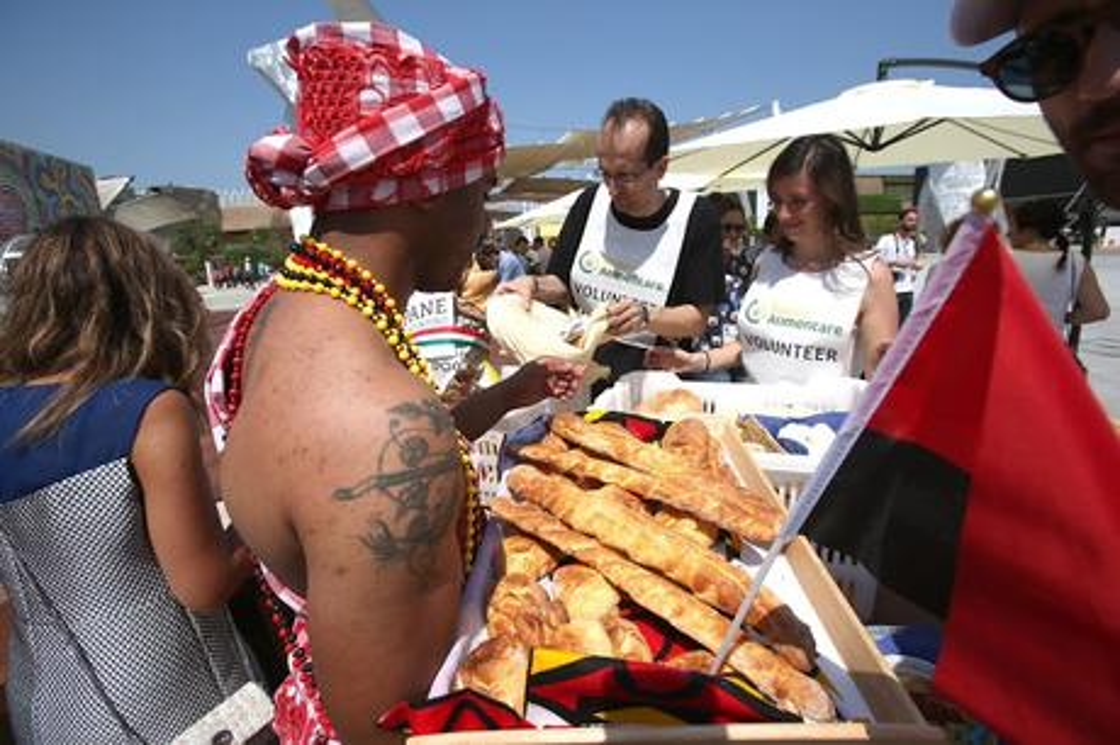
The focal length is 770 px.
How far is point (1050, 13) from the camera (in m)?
0.711
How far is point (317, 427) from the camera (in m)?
0.774
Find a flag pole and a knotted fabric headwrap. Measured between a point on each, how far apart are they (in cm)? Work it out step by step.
Flag pole: at (855, 427), depth ~ 72.7 cm
Knotted fabric headwrap: at (376, 122), depth ~ 85.2 cm
Difference in the image plane ~ 58.7 cm
Depth difference = 85.2 - 72.7 = 12.5 cm
Distance = sqrt(difference in the image plane**2 + depth difference**2) = sqrt(58.7**2 + 12.5**2) = 60.0 cm
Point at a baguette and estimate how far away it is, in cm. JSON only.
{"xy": [678, 612], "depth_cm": 95.4}
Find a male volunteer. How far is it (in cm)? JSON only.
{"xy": [634, 244], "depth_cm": 218.4}
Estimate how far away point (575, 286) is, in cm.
230.5
